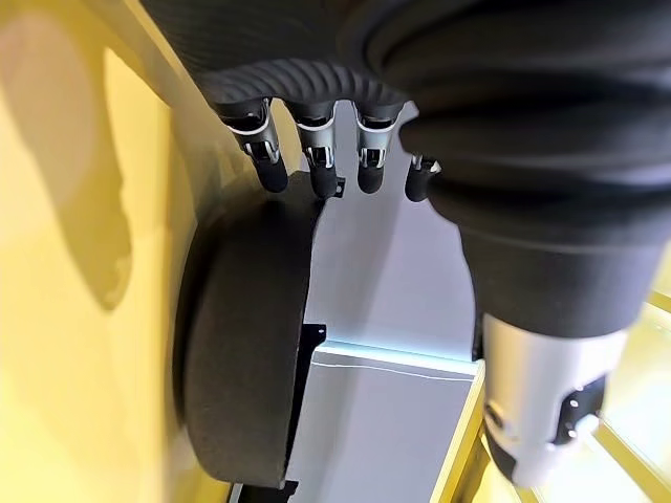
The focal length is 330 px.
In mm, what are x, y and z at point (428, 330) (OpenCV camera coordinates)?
(228, 161, 881)

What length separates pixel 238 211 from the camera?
0.173 metres

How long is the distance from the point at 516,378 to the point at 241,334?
0.112 metres

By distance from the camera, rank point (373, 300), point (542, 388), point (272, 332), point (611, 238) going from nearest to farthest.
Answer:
point (611, 238) < point (542, 388) < point (272, 332) < point (373, 300)

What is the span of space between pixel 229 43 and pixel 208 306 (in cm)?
10.8

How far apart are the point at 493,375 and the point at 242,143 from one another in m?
0.118

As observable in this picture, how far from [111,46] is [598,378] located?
0.437ft

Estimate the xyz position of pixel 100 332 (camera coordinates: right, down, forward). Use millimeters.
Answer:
(-71, 18, 97)

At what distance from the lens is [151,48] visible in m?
0.097

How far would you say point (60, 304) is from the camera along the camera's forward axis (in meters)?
0.080

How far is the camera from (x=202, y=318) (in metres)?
0.148

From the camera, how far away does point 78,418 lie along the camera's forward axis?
0.094 metres

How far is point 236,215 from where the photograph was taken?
6.68 inches

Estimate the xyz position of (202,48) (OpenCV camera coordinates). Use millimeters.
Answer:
(-31, -49, 73)

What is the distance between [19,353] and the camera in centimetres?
7.1

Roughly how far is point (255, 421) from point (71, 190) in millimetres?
117

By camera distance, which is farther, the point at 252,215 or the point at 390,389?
the point at 390,389

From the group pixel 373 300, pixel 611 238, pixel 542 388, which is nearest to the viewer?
pixel 611 238

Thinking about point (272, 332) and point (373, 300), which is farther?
point (373, 300)

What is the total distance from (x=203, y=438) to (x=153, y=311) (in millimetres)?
71

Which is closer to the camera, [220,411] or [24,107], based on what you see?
[24,107]

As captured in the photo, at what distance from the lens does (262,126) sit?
12.3cm

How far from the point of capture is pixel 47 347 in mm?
78
